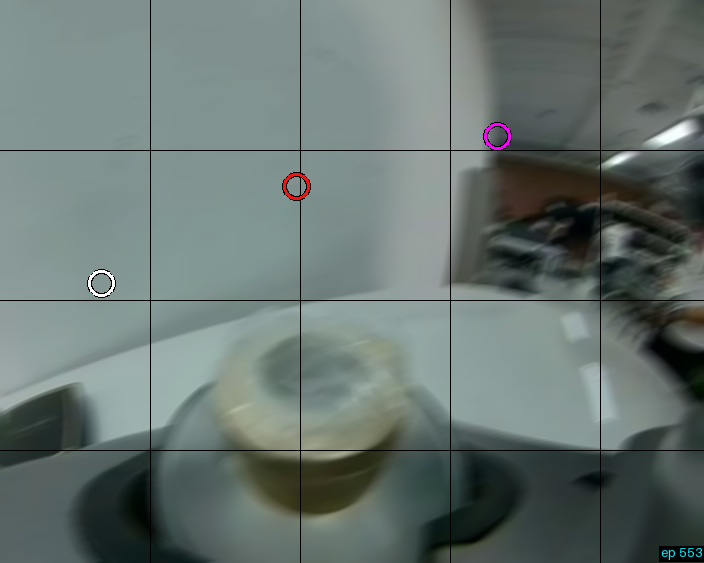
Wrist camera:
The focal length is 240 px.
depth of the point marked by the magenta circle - 175.6 inches
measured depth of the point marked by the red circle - 11.2 inches
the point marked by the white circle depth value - 5.0 inches
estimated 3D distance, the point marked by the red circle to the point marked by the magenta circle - 237.3 inches
